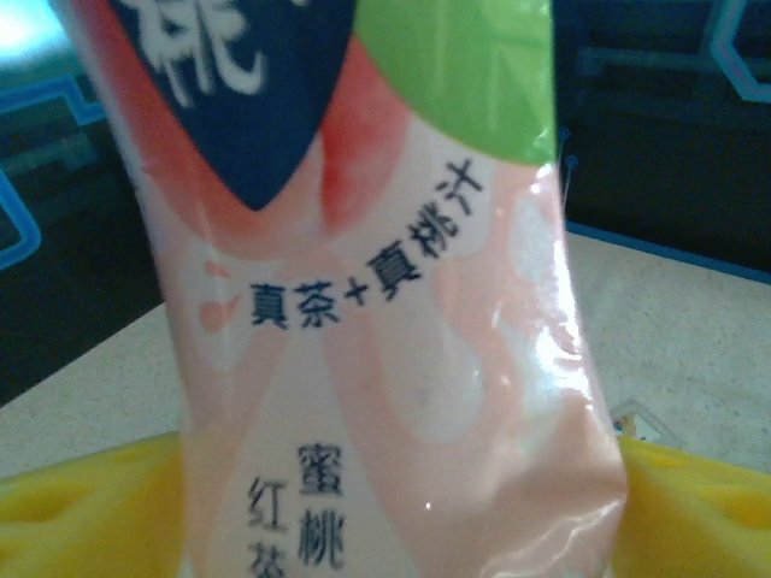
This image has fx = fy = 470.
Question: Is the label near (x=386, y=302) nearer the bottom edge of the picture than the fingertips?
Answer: No

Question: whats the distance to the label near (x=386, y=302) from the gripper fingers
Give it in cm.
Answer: Roughly 4.1 centimeters

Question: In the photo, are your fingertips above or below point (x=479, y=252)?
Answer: Below

